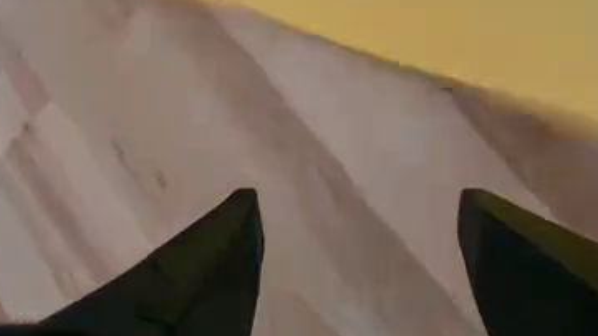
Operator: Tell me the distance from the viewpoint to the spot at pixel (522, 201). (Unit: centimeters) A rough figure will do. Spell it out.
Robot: Eighteen centimetres
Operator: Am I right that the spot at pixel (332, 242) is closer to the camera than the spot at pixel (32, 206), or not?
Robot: Yep
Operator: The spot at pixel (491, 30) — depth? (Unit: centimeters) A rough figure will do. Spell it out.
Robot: Eighteen centimetres
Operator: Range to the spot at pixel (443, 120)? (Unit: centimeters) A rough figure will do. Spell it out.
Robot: Nineteen centimetres
